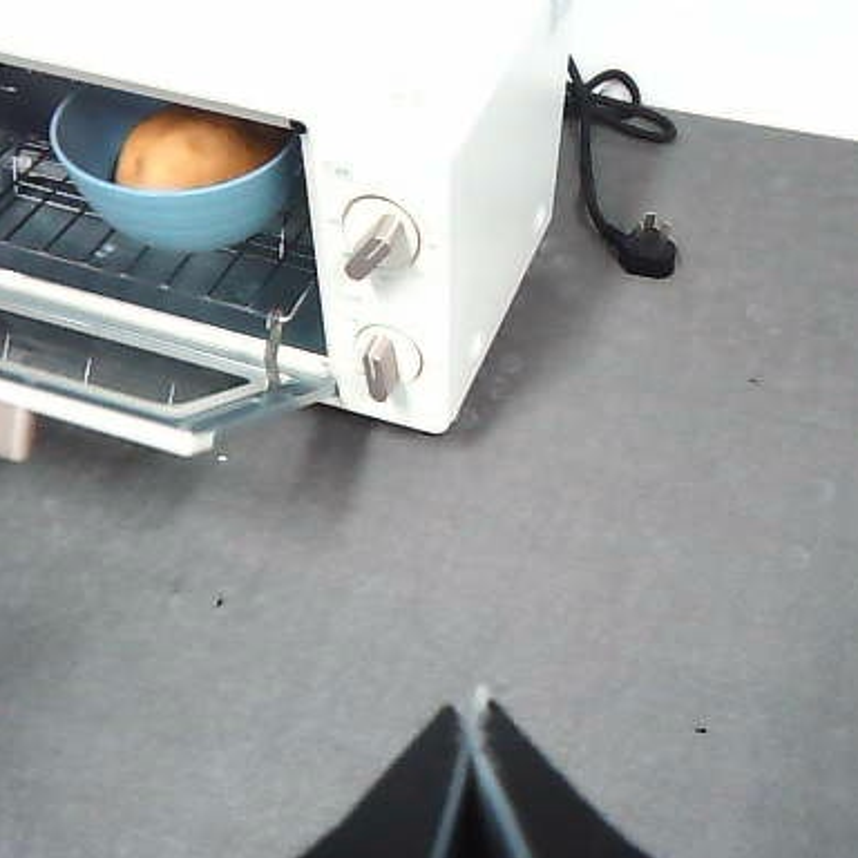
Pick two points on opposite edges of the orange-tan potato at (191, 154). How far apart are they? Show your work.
Physical size ≈ 6.3 cm
Opposite edges: (125, 140), (256, 169)
Size in the image = √((256 − 125)² + (169 − 140)²) = 134 px
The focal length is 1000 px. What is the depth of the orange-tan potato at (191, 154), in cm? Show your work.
Depth = focal length × physical size ÷ size in the image = 1000 × 6.3 ÷ 134 = 47.0 cm
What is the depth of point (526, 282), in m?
0.669
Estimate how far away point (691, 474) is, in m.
0.577
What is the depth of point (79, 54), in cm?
42.9
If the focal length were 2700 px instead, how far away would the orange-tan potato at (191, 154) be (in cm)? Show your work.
Depth = focal length × physical size ÷ size in the image = 2700 × 6.3 ÷ 134 = 126.9 cm
